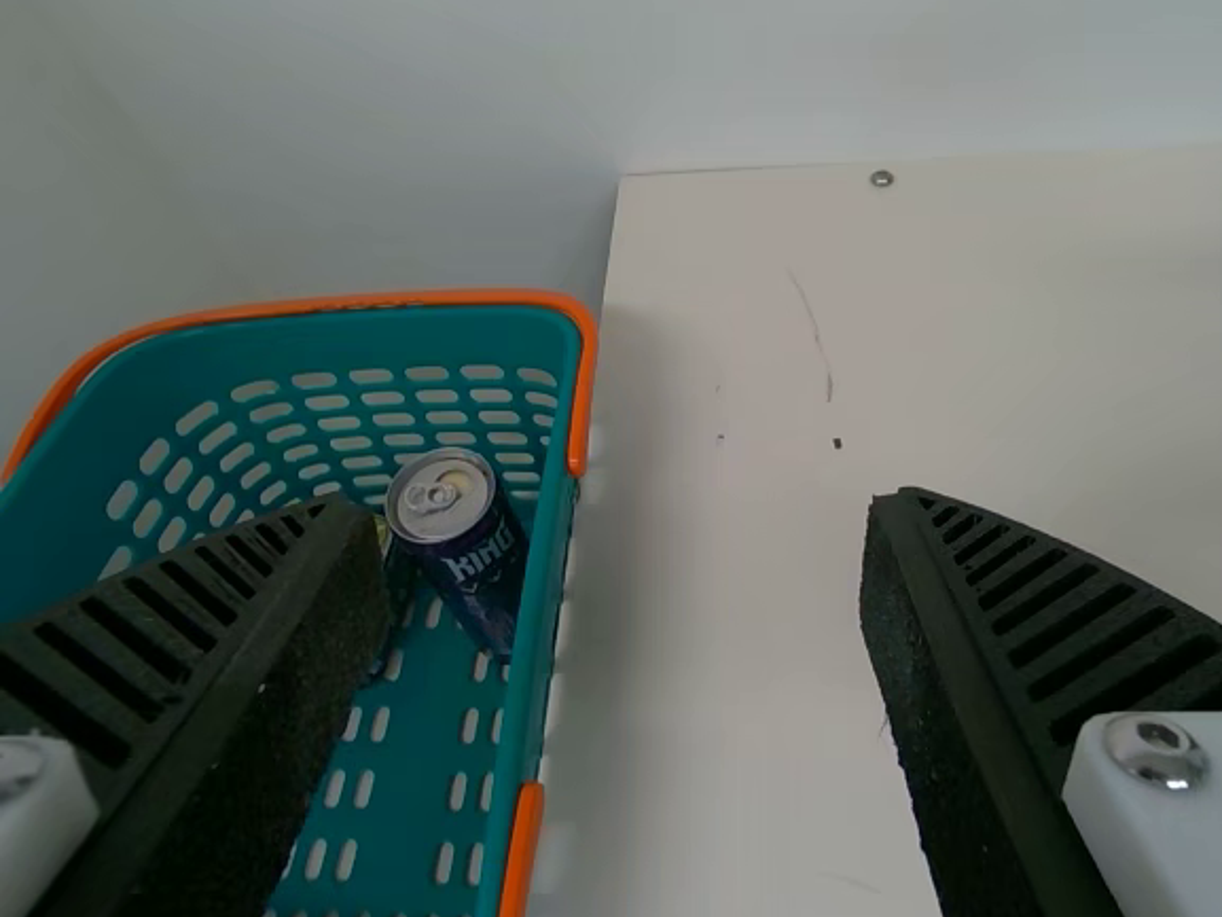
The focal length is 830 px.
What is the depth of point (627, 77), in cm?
49.9
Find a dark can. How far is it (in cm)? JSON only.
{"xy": [450, 515], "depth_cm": 39.5}
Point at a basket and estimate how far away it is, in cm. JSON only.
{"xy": [200, 422], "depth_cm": 47.4}
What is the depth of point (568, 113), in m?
0.520
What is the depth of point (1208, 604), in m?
0.344
